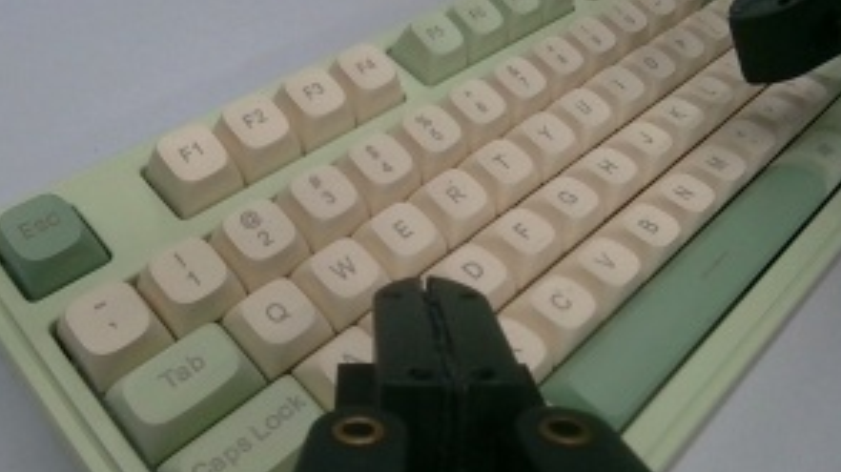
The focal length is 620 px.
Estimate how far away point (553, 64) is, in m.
0.189
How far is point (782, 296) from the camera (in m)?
0.159
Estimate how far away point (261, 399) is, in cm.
12.4
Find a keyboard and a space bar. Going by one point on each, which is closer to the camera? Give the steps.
Keyboard: pixel (533, 150), depth ≈ 17.2 cm
Space bar: pixel (607, 379), depth ≈ 13.5 cm
Depths: 13.5 < 17.2
Answer: space bar
